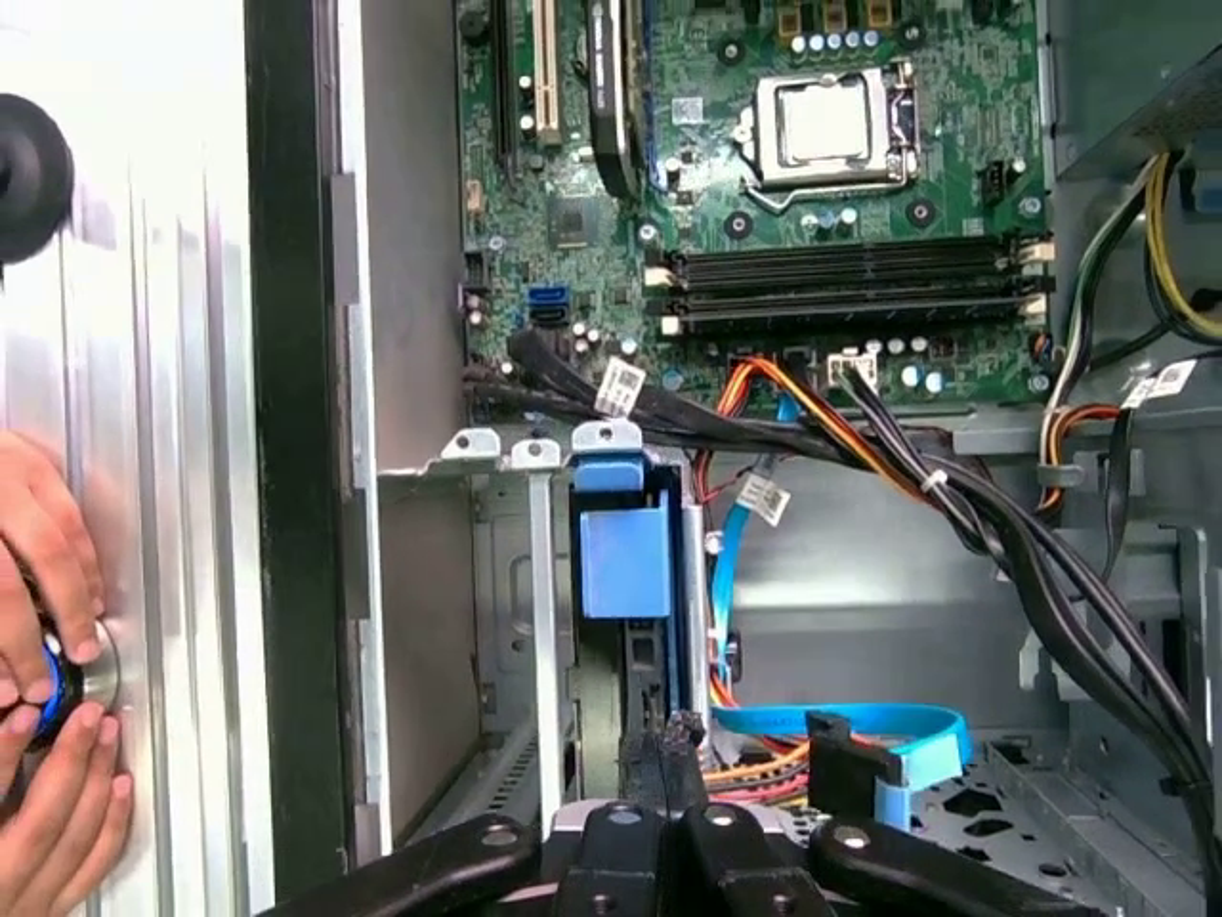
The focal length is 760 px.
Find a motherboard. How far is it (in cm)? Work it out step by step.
Position in the image: (707, 182)
Endpoints: (463, 204), (1045, 204)
Apparent size = 1045 - 463 = 582 px
Actual size ≈ 24.4 cm
Distance from the camera = focal length * actual size / apparent size = 760 * 24.4 / 582 = 31.9 cm
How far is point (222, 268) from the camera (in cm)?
36.9
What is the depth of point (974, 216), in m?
0.31
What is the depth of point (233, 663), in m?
0.37
